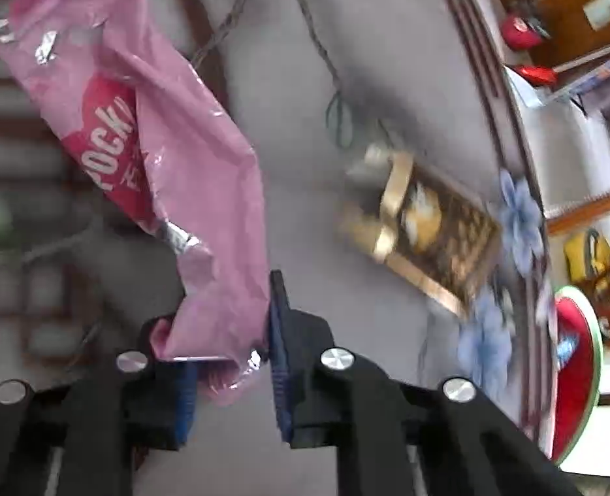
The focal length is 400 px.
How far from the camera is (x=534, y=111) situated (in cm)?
177.2

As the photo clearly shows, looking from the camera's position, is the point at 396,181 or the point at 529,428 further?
the point at 529,428

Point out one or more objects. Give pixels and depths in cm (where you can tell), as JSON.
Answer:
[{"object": "crumpled pink snack wrapper", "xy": [161, 139], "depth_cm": 10.0}, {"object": "bin", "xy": [573, 374]}]

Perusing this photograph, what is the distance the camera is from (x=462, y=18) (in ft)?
0.858

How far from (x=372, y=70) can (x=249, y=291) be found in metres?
0.154

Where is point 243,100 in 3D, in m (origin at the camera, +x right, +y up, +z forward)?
(-0.025, 0.063, 0.163)

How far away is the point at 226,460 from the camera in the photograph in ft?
0.457

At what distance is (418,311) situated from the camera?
190 millimetres

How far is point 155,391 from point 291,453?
99 millimetres

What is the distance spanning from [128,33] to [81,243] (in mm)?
75

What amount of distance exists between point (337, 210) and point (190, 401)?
11.6 cm

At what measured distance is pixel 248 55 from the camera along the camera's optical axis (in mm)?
167

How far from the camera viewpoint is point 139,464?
124 millimetres

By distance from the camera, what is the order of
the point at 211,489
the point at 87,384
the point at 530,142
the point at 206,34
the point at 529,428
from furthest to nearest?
the point at 530,142 > the point at 529,428 > the point at 206,34 > the point at 211,489 > the point at 87,384

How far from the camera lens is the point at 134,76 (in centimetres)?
9.4

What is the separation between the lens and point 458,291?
0.176 meters

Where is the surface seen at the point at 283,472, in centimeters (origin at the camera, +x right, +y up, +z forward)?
(-0.5, -9.4, 14.9)

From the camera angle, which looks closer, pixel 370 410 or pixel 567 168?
pixel 370 410
